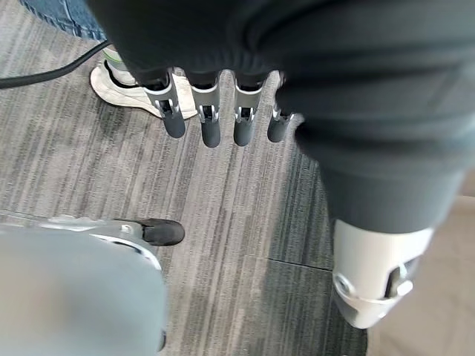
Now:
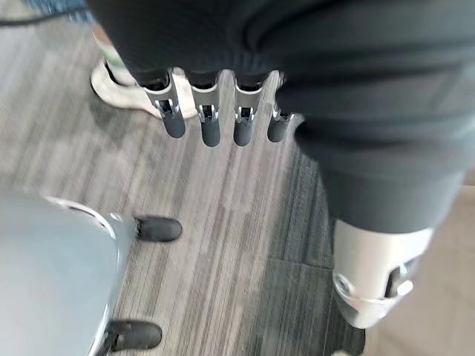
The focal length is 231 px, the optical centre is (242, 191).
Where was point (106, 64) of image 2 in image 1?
[106, 63]
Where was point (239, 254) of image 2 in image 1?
[241, 257]
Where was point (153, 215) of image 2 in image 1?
[155, 218]
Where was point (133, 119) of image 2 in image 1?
[134, 119]
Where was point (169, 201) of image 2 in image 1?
[171, 203]
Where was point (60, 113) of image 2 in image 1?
[58, 113]
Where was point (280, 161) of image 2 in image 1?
[282, 163]
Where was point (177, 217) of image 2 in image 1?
[180, 220]
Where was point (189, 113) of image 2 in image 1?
[189, 113]
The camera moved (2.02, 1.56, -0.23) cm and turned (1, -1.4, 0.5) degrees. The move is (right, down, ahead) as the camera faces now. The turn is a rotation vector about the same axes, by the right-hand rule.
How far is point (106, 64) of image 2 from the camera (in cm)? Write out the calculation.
Match in image 1: (106, 63)
Lens distortion: small
Corrected for the turn = (106, 63) rotated by (-1, 1.4, -0.5) degrees = (114, 71)
Parallax in x = 114 − 106 = 8 px, too small to triangulate
Estimated depth ≈ 53.6 cm
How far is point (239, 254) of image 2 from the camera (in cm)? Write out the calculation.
Match in image 1: (241, 257)
Lens distortion: small
Corrected for the turn = (241, 257) rotated by (-1, 1.4, -0.5) degrees = (247, 261)
Parallax in x = 247 − 239 = 8 px, too small to triangulate
Estimated depth ≈ 58.0 cm
